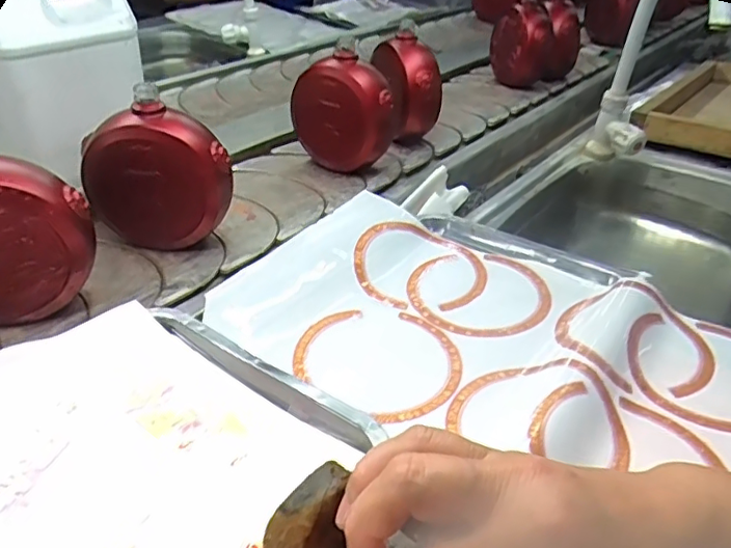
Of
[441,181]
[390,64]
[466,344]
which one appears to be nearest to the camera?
[466,344]

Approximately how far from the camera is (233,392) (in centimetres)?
41.9

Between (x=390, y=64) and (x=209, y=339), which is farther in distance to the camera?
(x=390, y=64)

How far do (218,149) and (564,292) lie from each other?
0.380m

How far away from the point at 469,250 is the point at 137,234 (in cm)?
35.3

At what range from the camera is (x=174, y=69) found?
1434 millimetres

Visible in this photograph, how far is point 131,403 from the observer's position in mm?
407

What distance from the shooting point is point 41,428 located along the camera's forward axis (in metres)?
0.382

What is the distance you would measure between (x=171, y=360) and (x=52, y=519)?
13.4 cm

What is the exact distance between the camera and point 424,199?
74.1 centimetres

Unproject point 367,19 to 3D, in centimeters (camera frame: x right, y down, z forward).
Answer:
(0.5, -74.6, 176.3)

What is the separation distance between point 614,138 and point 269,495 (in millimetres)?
790

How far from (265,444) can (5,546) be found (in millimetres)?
146

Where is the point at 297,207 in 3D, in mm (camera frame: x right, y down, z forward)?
(-80, -78, 705)

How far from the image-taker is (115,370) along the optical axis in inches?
16.84

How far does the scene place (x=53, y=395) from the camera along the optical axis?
40.1 cm

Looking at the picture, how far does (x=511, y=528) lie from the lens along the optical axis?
0.202 m

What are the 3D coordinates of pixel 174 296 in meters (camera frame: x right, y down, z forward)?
(-0.174, 0.020, 0.552)

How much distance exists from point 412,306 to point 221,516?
0.299 meters

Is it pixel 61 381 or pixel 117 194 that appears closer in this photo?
pixel 61 381

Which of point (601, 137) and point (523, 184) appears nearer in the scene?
point (523, 184)

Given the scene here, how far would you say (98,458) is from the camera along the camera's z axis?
368mm

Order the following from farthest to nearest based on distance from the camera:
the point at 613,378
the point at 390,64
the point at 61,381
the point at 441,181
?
the point at 390,64 > the point at 441,181 > the point at 613,378 > the point at 61,381
